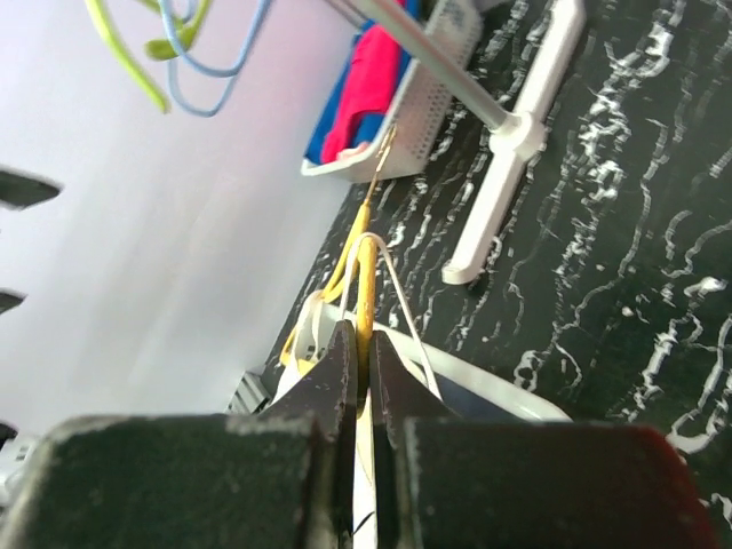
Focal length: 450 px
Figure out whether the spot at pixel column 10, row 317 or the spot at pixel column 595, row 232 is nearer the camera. Should be the spot at pixel column 595, row 232.
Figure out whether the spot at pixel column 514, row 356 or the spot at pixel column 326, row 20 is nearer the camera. Should be the spot at pixel column 514, row 356.
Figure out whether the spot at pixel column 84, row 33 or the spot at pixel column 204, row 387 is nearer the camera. Should be the spot at pixel column 84, row 33.
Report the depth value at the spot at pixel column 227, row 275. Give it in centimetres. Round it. Approximately 84 centimetres.
